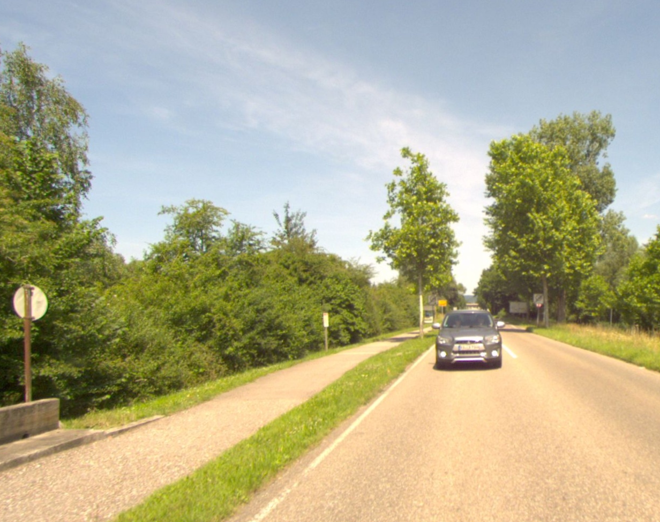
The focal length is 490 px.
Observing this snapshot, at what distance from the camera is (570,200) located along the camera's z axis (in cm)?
3430

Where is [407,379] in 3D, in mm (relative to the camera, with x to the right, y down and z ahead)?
(1947, 2898, 11858)

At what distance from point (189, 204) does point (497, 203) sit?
71.6 feet

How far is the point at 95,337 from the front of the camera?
41.1 feet

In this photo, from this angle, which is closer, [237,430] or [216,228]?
[237,430]

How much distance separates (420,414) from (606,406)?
320 centimetres

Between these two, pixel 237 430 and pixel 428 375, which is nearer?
pixel 237 430

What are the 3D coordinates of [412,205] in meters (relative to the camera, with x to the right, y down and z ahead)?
(4.80, -3.17, 27.65)

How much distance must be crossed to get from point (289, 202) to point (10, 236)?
22341 millimetres

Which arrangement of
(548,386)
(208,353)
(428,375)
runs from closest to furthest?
1. (548,386)
2. (428,375)
3. (208,353)

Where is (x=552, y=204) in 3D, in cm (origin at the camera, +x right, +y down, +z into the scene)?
(1702, -458, 3501)

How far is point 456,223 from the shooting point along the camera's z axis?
27656 mm

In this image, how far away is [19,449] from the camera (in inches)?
272

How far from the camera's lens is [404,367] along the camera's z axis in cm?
1389

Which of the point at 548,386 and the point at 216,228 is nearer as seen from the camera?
the point at 548,386

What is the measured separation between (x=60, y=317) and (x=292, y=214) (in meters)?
23.2

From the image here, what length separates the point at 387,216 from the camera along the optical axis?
2750cm

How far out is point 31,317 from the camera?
26.7 ft

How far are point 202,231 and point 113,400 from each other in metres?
8.72

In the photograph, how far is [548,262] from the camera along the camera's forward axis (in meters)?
32.6

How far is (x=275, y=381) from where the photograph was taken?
14.0m

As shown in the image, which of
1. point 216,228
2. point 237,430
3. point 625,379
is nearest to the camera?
point 237,430

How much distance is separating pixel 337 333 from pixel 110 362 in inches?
584
